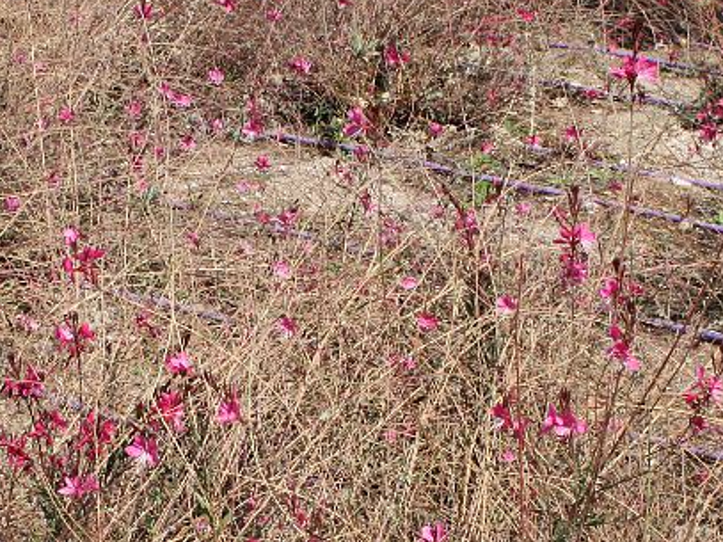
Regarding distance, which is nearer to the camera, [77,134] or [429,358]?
[429,358]

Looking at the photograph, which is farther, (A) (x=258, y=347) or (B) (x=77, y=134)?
(B) (x=77, y=134)

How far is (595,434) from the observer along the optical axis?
3.16 meters

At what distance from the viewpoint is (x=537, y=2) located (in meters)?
6.43

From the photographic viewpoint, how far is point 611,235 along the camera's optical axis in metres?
4.85

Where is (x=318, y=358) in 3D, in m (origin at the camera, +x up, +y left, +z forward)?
(-0.16, 0.08, 3.31)

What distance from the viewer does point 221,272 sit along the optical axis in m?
4.19

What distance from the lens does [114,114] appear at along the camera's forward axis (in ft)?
17.6

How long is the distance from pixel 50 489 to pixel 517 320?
102cm

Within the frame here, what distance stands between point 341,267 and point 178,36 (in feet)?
6.52

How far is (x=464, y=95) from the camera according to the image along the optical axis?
5.98m

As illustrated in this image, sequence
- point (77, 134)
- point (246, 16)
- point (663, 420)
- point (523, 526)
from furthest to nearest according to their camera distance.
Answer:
point (246, 16)
point (77, 134)
point (663, 420)
point (523, 526)

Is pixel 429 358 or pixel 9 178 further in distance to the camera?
pixel 9 178

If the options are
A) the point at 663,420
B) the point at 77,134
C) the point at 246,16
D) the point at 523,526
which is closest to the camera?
the point at 523,526

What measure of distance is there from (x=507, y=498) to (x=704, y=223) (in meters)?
2.19

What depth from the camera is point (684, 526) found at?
10.3 feet

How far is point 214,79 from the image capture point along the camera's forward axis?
5.40 m

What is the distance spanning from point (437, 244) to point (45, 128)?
1.21 metres

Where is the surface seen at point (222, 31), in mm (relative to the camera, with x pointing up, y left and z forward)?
(802, 467, 5984)

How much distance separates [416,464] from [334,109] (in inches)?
112

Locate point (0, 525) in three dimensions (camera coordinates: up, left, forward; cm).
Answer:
(-43, 61, 293)

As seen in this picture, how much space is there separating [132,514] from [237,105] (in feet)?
9.90

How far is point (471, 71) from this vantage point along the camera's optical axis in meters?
6.03
